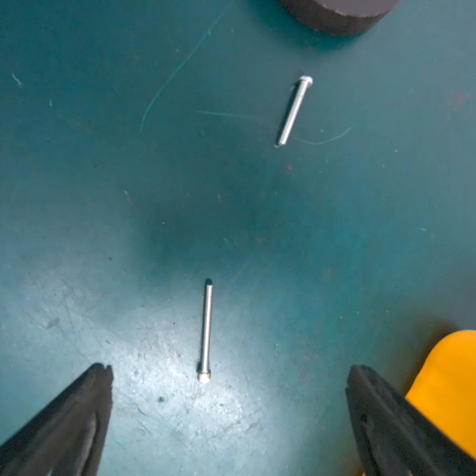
**Question:** Looking down the gripper's axis, how far ahead of the tips is the screw at (304, 81)?
A: 3.6 cm
B: 13.1 cm
C: 25.2 cm
D: 6.8 cm
**Answer:** B

**Question:** As viewed from the wrist camera, by how much is the screw at (304, 81) above or below the gripper's line?
A: 9.1 cm up
B: 9.1 cm down
**Answer:** A

**Question:** Horizontally speaking, is the screw at (304, 81) right of the tool tip?
A: Yes
B: No
**Answer:** A

